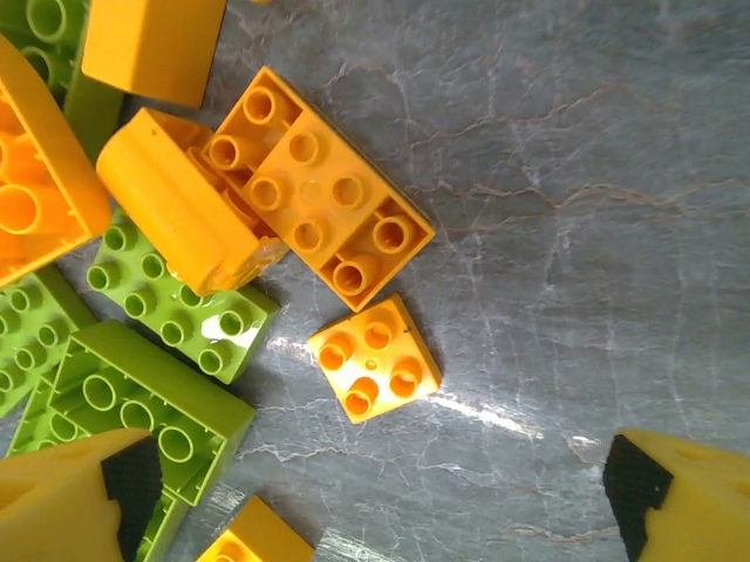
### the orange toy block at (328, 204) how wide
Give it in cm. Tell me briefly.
The orange toy block at (328, 204) has a width of 3.1cm.

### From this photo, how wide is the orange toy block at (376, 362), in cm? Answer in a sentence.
To fit around the orange toy block at (376, 362), the fingers should spread 3.2cm.

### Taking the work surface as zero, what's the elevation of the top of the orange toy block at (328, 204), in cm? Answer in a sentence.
The top of the orange toy block at (328, 204) is 2.3cm above the work surface.

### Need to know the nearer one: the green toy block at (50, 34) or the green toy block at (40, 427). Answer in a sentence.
Of the green toy block at (50, 34) and the green toy block at (40, 427), nearest the camera position is the green toy block at (50, 34).

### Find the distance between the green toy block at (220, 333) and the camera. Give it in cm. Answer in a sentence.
The camera's distance to the green toy block at (220, 333) comes out to 15.0cm.

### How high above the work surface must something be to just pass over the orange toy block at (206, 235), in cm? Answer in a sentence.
The top of the orange toy block at (206, 235) is 3.5cm above the work surface.

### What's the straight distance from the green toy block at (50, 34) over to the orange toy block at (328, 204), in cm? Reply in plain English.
Straight-line distance, the green toy block at (50, 34) to the orange toy block at (328, 204): 9.6cm.

